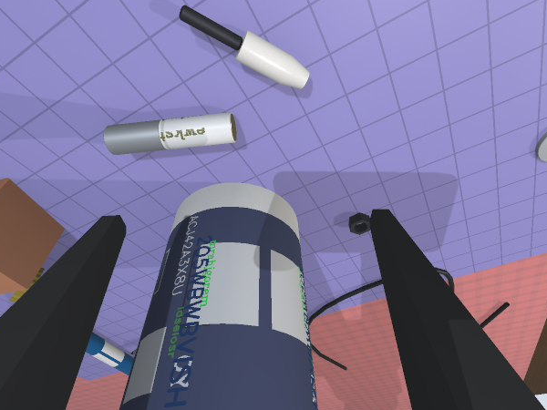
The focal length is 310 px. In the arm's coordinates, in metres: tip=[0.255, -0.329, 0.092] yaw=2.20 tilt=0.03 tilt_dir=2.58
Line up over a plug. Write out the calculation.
Plug: pixel (252, 50)
Going straight down, the gripper lands at: (251, 137)
Offset right in the picture ≈ 0.003 m
Offset up in the picture ≈ 0.033 m
Picture right, in the arm's axes = (cos(yaw), sin(yaw)) = (cos(2.20), sin(2.20)) = (-0.589, 0.808)
Picture up, in the arm's axes = (-sin(yaw), cos(yaw)) = (-0.808, -0.589)
Move = offset right × picture right + offset up × picture up = 0.003 × (-0.589, 0.808) + 0.033 × (-0.808, -0.589) = (-0.028, -0.017) m
Target = tip + move = (0.255, -0.329) + (-0.028, -0.017) = (0.227, -0.346) m
Distance to move = √((-0.028)² + (-0.017)²) = 0.033 m
Lined up before moving (within 0.02 m)? 0.033 ≥ 0.02, so no
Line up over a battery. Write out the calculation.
Battery: pixel (170, 134)
Going straight down, the gripper lands at: (251, 137)
Offset right in the picture ≈ -0.026 m
Offset up in the picture ≈ 0.008 m
Picture right, in the arm's axes = (cos(yaw), sin(yaw)) = (cos(2.20), sin(2.20)) = (-0.589, 0.808)
Picture up, in the arm's axes = (-sin(yaw), cos(yaw)) = (-0.808, -0.589)
Move = offset right × picture right + offset up × picture up = -0.026 × (-0.589, 0.808) + 0.008 × (-0.808, -0.589) = (0.009, -0.026) m
Target = tip + move = (0.255, -0.329) + (0.009, -0.026) = (0.264, -0.355) m
Distance to move = √(0.009² + (-0.026)²) = 0.028 m
Lined up before moving (within 0.02 m)? 0.028 ≥ 0.02, so no
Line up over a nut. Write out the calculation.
Nut: pixel (359, 227)
Going straight down, the gripper lands at: (251, 137)
Offset right in the picture ≈ 0.049 m
Offset up in the picture ≈ -0.052 m
Picture right, in the arm's axes = (cos(yaw), sin(yaw)) = (cos(2.20), sin(2.20)) = (-0.589, 0.808)
Picture up, in the arm's axes = (-sin(yaw), cos(yaw)) = (-0.808, -0.589)
Move = offset right × picture right + offset up × picture up = 0.049 × (-0.589, 0.808) + (-0.052) × (-0.808, -0.589) = (0.013, 0.070) m
Target = tip + move = (0.255, -0.329) + (0.013, 0.070) = (0.268, -0.259) m
Distance to move = √(0.013² + 0.070²) = 0.071 m
Lined up before moving (within 0.02 m)? 0.071 ≥ 0.02, so no
